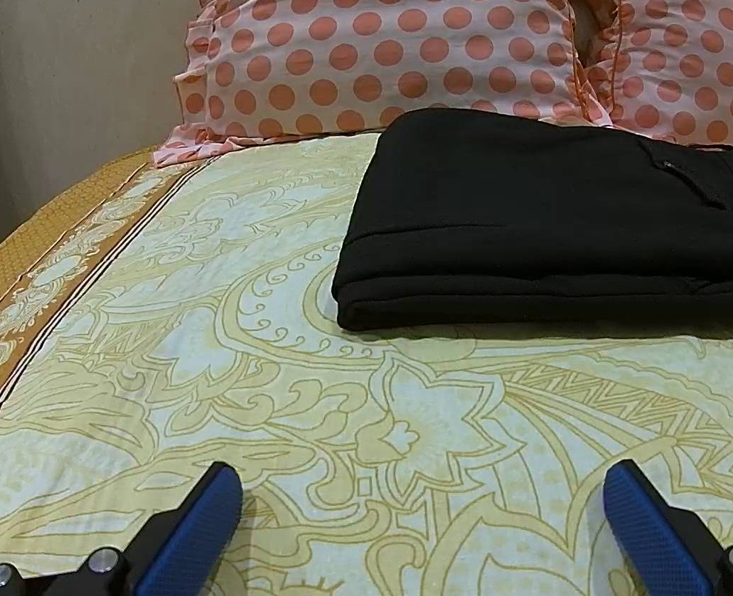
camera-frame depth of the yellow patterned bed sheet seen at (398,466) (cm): 11.9
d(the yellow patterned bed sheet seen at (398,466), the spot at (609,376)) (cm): 8.3
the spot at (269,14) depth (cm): 38.8
